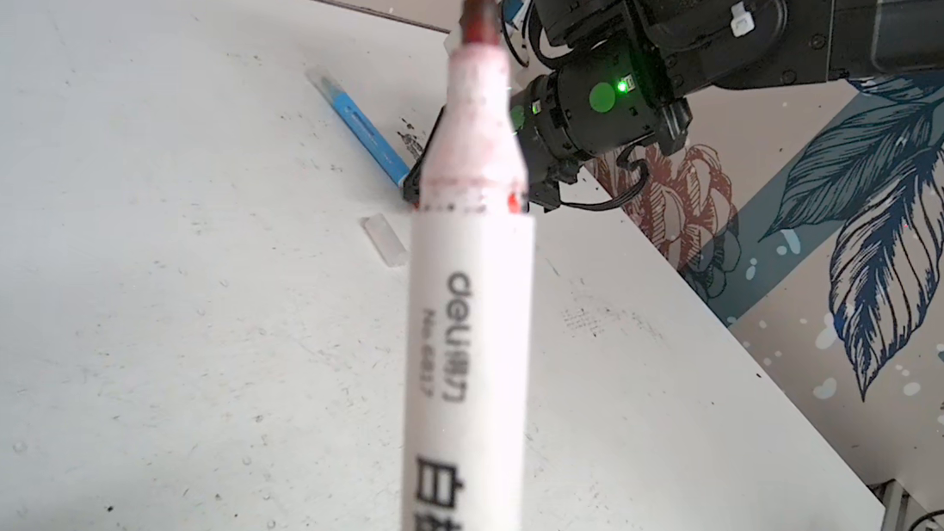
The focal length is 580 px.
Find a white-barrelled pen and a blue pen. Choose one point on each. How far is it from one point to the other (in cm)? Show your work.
White-barrelled pen: pixel (473, 225), depth ~ 6.5 cm
Blue pen: pixel (324, 82), depth ~ 51.6 cm
Offset across the image ~ 20.3 cm
Depth offset = 51.6 - 6.5 = 45.1 cm
Straight-line distance = sqrt(offset across the image**2 + depth offset**2) = sqrt(20.3**2 + 45.1**2) = 49.5 cm
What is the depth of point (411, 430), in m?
0.07
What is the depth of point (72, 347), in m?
0.25
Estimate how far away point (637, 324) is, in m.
0.54
